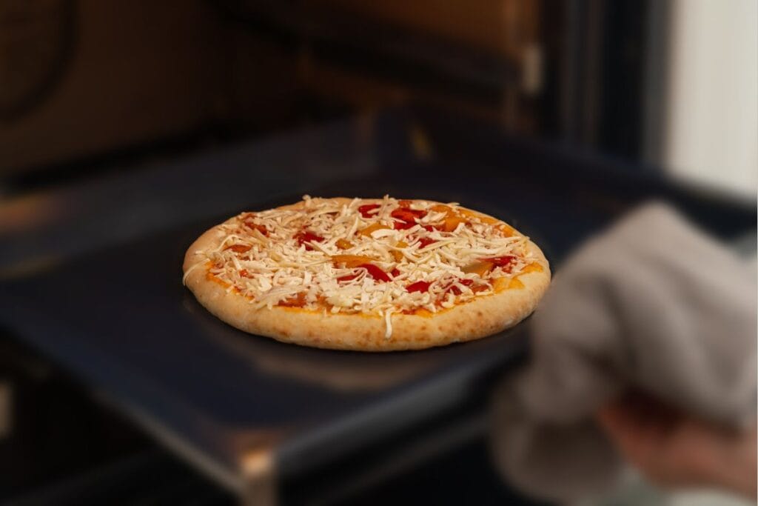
Range to the pizza at (366, 274)? Use millimeters. Answer in JSON.

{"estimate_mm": 1025}

What's the depth of the point at (313, 289) in this frame? Use millimeters. Answer in JSON.

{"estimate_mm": 1008}

Where along the depth axis is the point at (363, 334), counting from the camera? Use millimeters. Answer in JSON.

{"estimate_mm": 1026}

From the camera, how far is the point at (400, 242)? Use millimeters. Answer in JSON.

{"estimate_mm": 1065}

Camera distance of the point at (689, 261)? Use millimeters. Answer in JSON.

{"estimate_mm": 1043}

